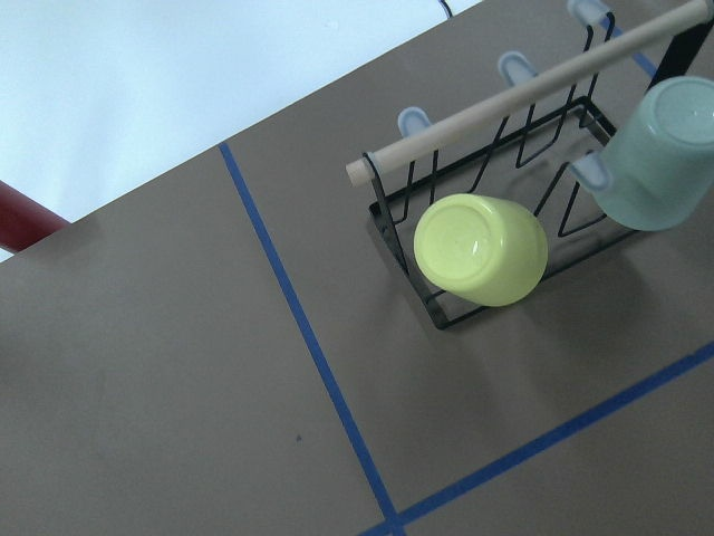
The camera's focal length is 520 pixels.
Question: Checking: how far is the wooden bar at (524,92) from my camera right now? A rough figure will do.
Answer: ~306 mm

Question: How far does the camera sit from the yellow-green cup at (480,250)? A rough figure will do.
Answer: ~301 mm

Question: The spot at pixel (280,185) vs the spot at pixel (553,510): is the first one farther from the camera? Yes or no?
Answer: yes

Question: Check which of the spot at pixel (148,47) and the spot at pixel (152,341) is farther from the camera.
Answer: the spot at pixel (148,47)

